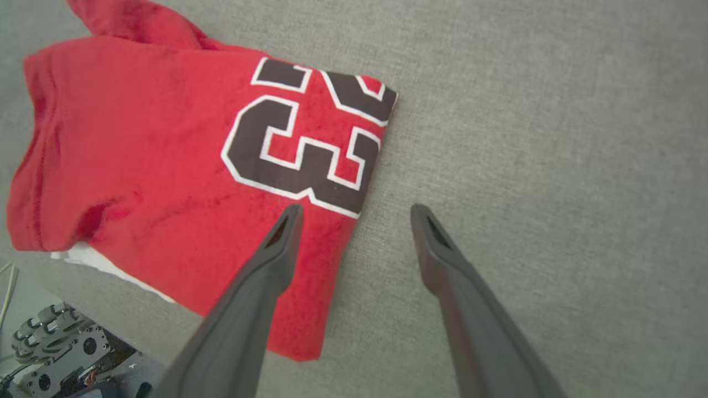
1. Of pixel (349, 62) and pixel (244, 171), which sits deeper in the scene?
Pixel (349, 62).
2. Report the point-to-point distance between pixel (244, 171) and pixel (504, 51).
About 16 cm.
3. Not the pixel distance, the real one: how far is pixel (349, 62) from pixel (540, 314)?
About 18 cm.
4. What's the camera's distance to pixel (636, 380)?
About 13 cm.
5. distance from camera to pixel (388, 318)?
About 15 cm.
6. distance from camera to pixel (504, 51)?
About 16 cm.
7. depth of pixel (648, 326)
About 13 cm.
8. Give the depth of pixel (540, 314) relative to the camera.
About 14 cm.
